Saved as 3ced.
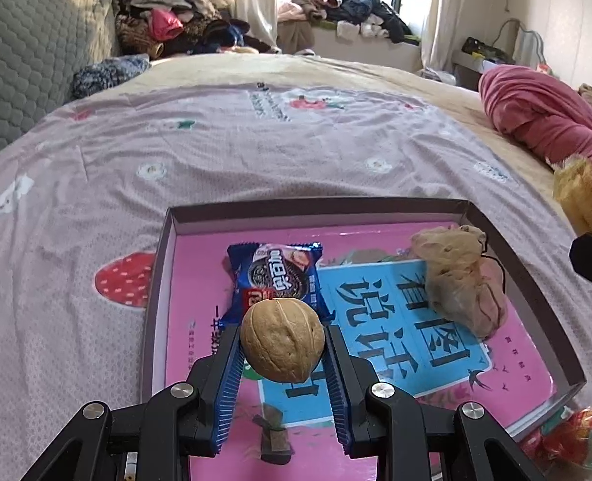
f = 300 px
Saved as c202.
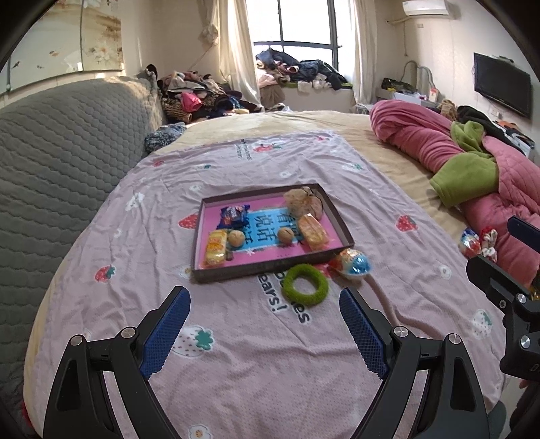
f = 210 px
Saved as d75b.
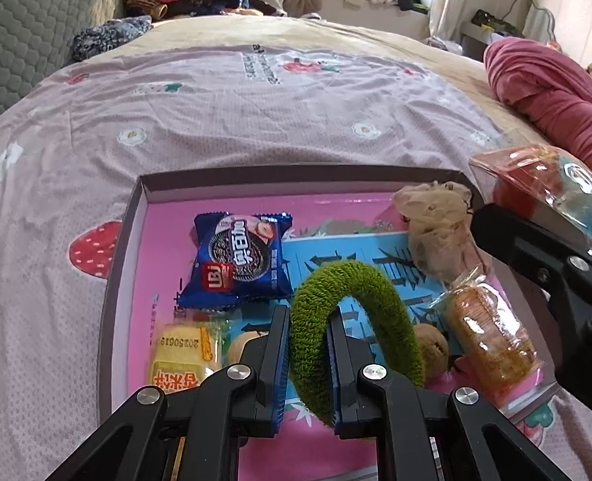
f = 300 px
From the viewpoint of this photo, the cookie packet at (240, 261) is 17.8 centimetres away.
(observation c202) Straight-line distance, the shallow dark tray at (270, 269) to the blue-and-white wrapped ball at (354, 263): 14.8 centimetres.
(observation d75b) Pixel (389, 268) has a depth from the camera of 21.5 centimetres.
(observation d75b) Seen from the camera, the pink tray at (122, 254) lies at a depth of 17.2 centimetres.
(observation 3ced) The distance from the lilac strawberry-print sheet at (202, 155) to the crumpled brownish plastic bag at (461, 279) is 30.1 centimetres.
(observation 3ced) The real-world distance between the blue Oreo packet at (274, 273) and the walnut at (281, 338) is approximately 9.7 centimetres.
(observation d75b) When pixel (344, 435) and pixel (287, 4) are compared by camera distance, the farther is pixel (287, 4).
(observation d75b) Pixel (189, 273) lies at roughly 19.5 centimetres from the camera.
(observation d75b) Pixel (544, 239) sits 7.4 centimetres from the camera.
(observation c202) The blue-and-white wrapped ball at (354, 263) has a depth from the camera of 31.0 centimetres.
